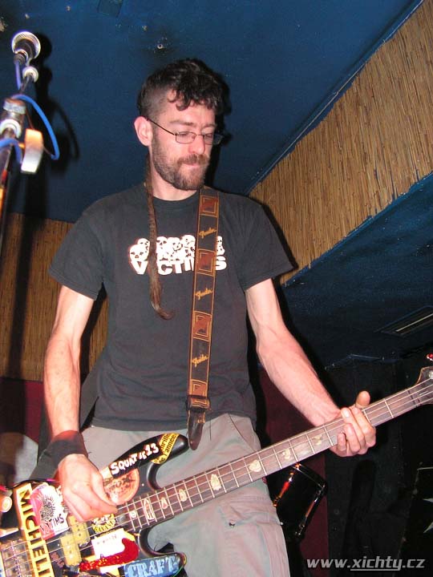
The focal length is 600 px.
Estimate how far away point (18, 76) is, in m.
0.99
